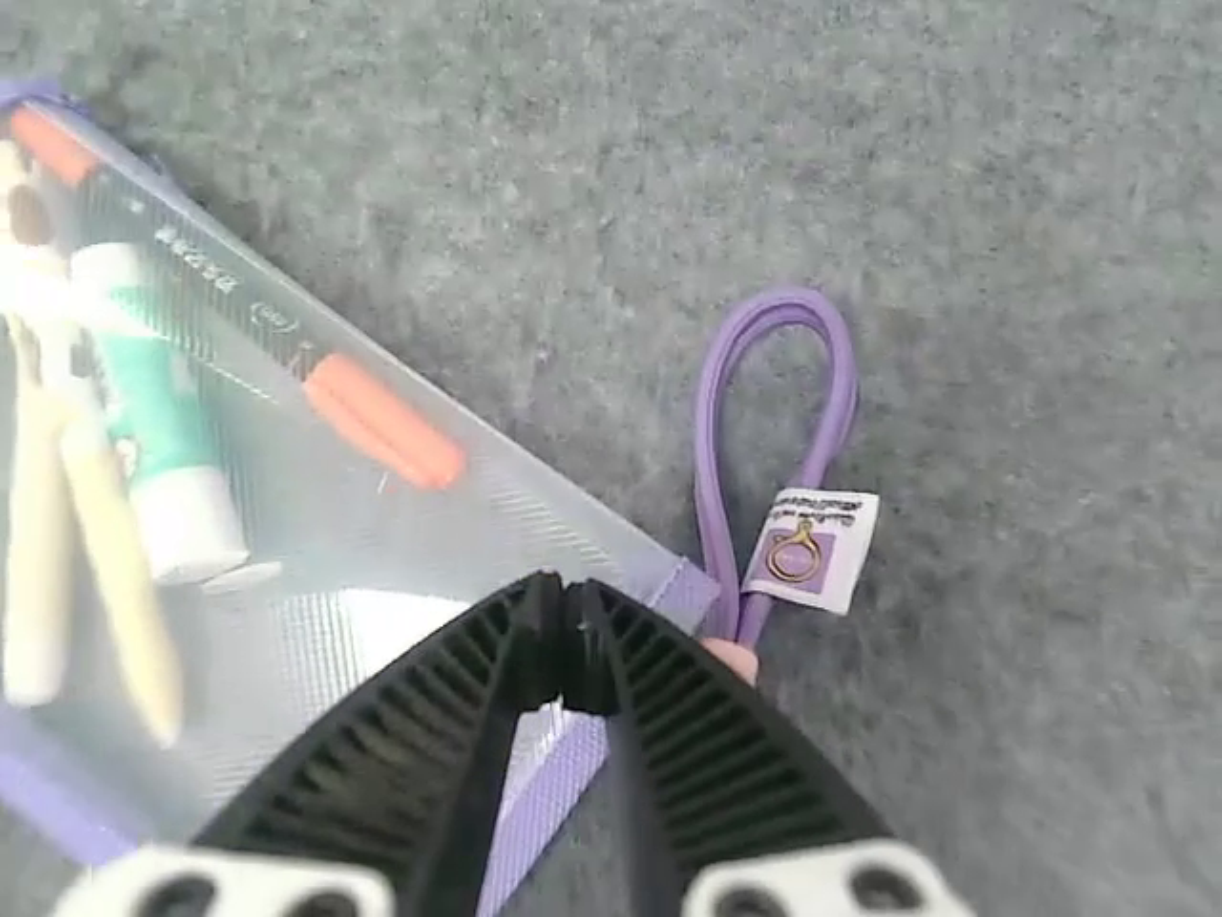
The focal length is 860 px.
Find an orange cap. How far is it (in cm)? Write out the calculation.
Location: (358, 405)
Edges: (363, 450), (401, 403)
Apparent size = sqrt((401 - 363)^2 + (450 - 403)^2) = 60 px
Physical size ≈ 1.5 cm
Depth = focal length * physical size / apparent size = 860 * 1.5 / 60 = 21.5 cm
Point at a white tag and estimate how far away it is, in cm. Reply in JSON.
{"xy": [812, 545], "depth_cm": 18.9}
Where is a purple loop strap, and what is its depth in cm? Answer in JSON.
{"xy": [736, 619], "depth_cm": 19.2}
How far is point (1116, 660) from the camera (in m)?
0.21
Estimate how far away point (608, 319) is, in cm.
22.8
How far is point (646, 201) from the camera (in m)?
0.24
